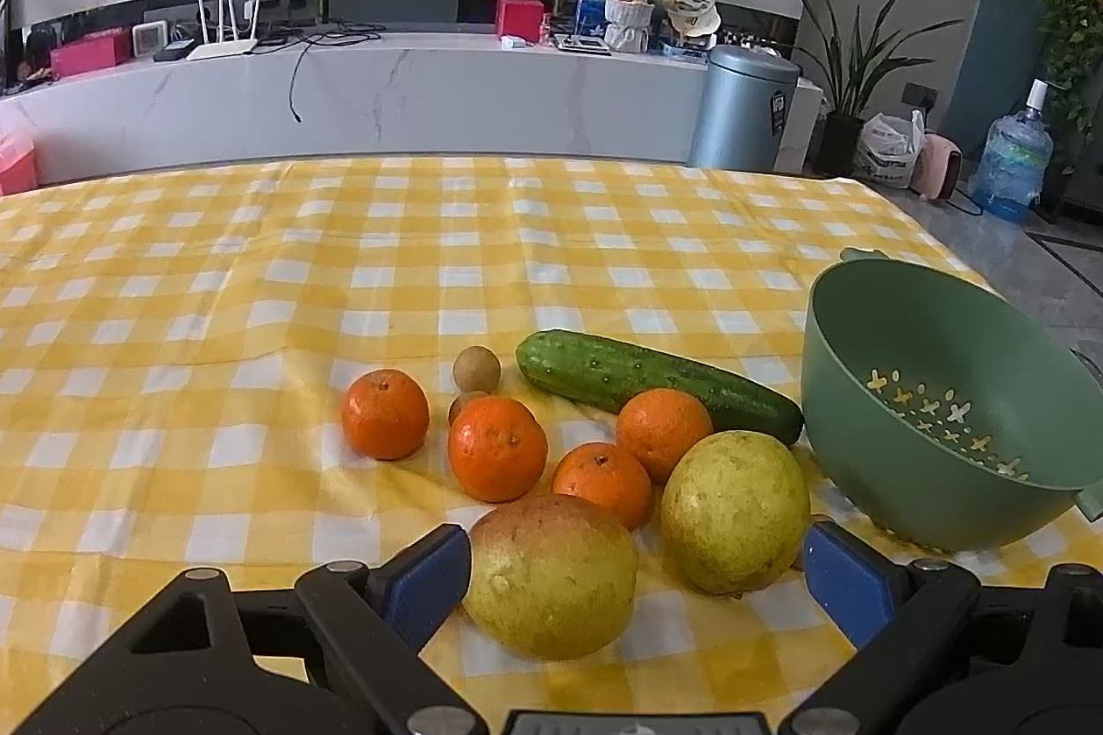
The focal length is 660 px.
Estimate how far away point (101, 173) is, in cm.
134.6
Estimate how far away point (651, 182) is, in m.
0.637
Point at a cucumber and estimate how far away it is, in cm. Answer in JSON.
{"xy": [581, 368], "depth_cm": 33.9}
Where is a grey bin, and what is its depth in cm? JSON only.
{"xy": [747, 95], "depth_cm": 158.2}
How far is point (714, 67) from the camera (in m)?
1.600
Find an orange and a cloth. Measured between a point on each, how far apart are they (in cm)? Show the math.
Orange: at (606, 475), depth ~ 27.6 cm
Cloth: at (148, 349), depth ~ 32.6 cm
Difference across the image ~ 29.8 cm
Depth difference = 32.6 - 27.6 = 5.0 cm
Straight-line distance = sqrt(difference across the image**2 + depth difference**2) = sqrt(29.8**2 + 5.0**2) = 30.2 cm
